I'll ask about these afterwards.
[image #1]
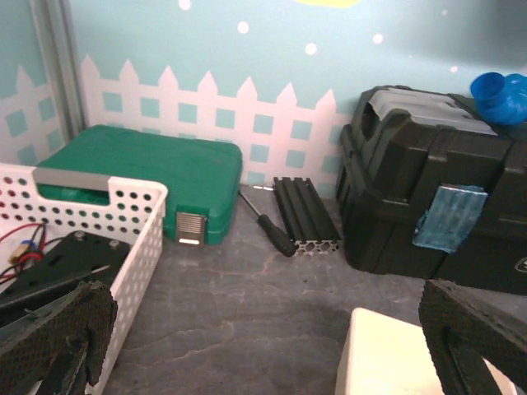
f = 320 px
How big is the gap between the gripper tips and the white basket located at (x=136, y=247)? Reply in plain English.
Roughly 8.2 inches.

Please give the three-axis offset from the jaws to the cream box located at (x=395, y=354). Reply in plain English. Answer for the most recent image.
Go 3.8 inches right, 5.5 inches down and 3.9 inches forward.

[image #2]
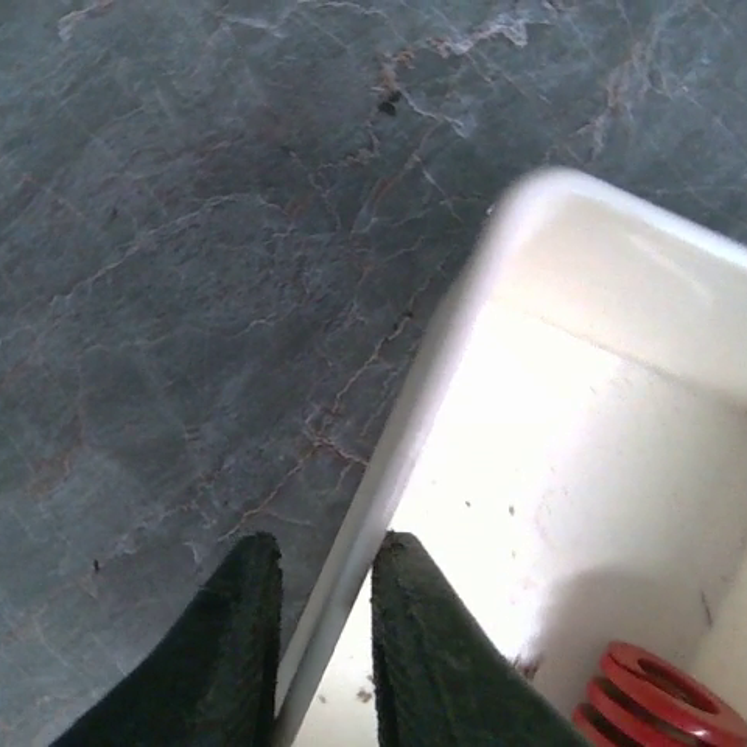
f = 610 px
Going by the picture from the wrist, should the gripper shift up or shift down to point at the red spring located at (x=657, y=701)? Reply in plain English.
Direction: down.

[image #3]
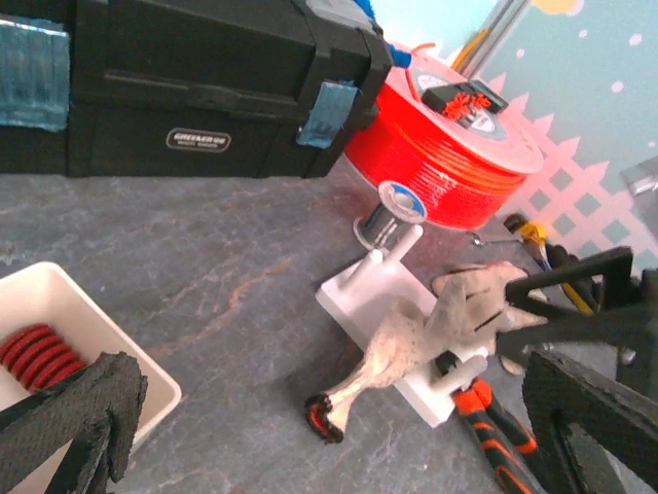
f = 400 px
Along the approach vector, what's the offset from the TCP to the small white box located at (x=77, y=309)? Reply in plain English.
About 4.5 inches, forward only.

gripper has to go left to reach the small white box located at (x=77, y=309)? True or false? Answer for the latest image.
true

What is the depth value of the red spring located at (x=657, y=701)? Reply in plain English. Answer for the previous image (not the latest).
The camera is 5.2 inches from the red spring located at (x=657, y=701).

